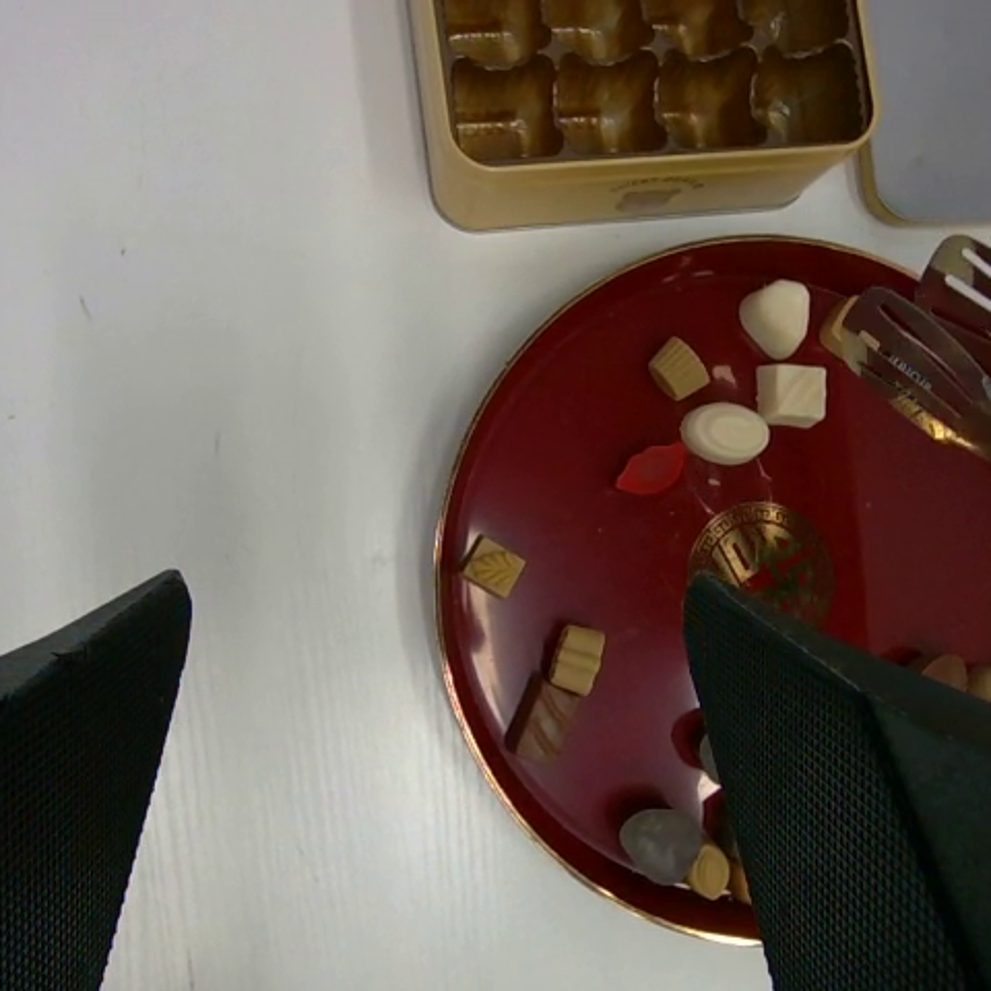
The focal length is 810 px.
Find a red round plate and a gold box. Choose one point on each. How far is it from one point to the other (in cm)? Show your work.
Red round plate: pixel (932, 552), depth ≈ 37.5 cm
Gold box: pixel (572, 112), depth ≈ 35.6 cm
Offset across the image ≈ 25.9 cm
Depth offset = 37.5 - 35.6 = 1.9 cm
Total distance = √(offset across the image² + depth offset²) = √(25.9² + 1.9²) = 26.0 cm
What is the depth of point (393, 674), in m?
0.347
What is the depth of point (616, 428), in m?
0.361
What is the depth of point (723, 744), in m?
0.129
